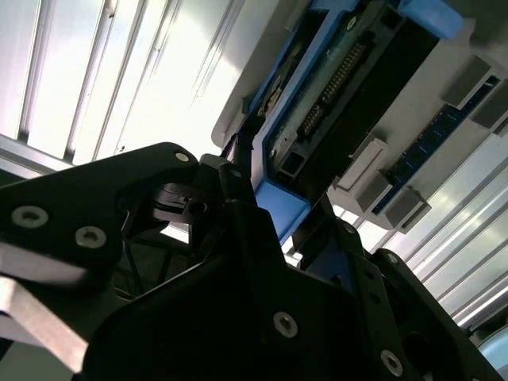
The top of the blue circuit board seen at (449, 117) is 3.0 centimeters above the tabletop.
